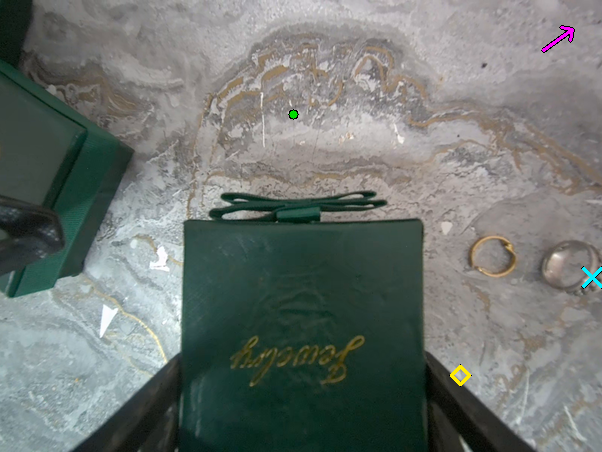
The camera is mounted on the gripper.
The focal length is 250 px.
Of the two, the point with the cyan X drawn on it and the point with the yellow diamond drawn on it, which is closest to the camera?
The point with the cyan X drawn on it

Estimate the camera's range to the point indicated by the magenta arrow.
11.6 cm

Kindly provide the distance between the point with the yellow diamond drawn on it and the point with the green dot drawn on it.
15.3 cm

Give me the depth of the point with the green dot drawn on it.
13.6 cm

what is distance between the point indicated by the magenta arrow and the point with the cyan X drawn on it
10.7 cm

